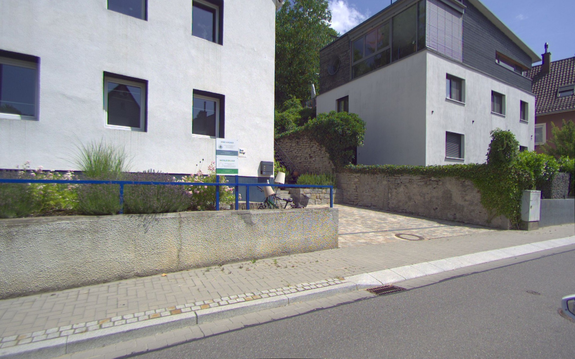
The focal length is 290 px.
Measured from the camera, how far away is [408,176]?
12041 millimetres

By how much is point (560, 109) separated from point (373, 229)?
24833 millimetres

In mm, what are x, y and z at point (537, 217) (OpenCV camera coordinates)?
(8960, 1260, 10678)

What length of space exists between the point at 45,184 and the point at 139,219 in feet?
4.31

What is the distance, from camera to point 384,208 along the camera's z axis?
12602 mm

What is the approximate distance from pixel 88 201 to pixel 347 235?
17.8ft

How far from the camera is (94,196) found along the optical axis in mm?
3993

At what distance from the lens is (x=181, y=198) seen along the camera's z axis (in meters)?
4.66

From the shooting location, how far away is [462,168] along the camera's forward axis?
34.7 feet

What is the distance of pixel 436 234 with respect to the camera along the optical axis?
8.12 meters

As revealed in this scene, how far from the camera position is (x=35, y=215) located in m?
3.59

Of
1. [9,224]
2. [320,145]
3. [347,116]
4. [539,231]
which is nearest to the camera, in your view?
[9,224]

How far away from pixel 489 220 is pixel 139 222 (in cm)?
1080

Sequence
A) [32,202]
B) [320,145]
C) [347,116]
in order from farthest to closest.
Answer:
[320,145]
[347,116]
[32,202]

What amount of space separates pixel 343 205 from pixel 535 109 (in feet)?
72.8

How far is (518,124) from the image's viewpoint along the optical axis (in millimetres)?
19495

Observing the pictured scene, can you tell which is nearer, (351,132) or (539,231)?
(539,231)

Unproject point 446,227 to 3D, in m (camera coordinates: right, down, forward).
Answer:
(4.82, 1.37, 9.09)

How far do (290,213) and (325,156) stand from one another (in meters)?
9.41

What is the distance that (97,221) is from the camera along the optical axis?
3.84 metres

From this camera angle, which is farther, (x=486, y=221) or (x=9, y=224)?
(x=486, y=221)

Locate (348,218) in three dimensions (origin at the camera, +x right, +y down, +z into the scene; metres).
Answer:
(1.93, 1.15, 9.66)

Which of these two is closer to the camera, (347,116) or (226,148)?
(226,148)
